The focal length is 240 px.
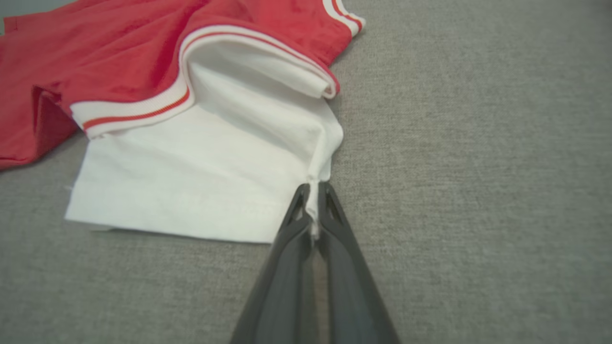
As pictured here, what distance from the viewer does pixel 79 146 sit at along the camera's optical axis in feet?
0.428

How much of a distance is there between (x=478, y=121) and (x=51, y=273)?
0.674 ft

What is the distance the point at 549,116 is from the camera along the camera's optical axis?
105 mm

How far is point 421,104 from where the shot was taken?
0.380 ft

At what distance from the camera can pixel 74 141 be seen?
0.438ft

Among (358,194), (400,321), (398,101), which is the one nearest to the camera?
(400,321)

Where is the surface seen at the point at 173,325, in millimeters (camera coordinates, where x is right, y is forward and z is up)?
(-48, 84, -57)

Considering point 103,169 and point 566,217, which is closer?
point 566,217

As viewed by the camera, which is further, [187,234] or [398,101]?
[398,101]

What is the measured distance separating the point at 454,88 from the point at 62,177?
0.212 m

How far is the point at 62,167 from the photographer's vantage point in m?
0.124

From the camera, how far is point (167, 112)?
12.4 centimetres

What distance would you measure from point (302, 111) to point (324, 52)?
0.160 ft

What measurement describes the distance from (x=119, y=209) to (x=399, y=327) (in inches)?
4.76

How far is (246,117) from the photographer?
11.3 centimetres

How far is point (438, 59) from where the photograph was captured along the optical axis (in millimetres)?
132

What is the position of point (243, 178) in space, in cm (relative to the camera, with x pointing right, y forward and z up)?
(-2.7, 10.5, -0.3)

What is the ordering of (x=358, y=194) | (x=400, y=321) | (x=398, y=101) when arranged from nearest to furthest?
(x=400, y=321), (x=358, y=194), (x=398, y=101)

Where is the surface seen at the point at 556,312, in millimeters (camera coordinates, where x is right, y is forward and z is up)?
(82, 71, -46)

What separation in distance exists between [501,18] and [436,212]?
0.154 metres

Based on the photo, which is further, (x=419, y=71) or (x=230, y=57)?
(x=419, y=71)

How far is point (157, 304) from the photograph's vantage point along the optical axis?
0.288 ft

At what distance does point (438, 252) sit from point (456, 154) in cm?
4.4
